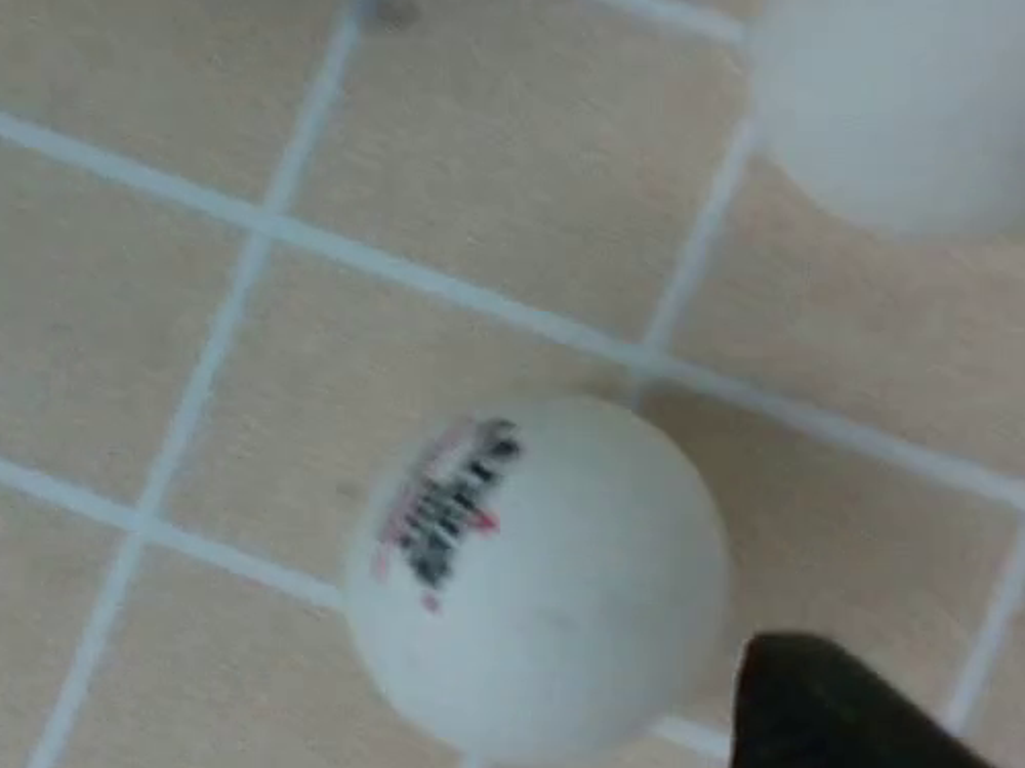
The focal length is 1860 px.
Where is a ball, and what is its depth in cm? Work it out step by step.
Position in the image: (534, 545)
Endpoints: (354, 643), (718, 522)
Size in the image = sqrt((718 - 354)^2 + (643 - 522)^2) = 384 px
True size: about 3.9 cm
Distance = focal length * true size / size in the image = 1860 * 3.9 / 384 = 18.9 cm
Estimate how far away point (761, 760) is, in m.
0.107
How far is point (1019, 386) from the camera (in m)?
0.213
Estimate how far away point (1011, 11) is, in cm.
17.6
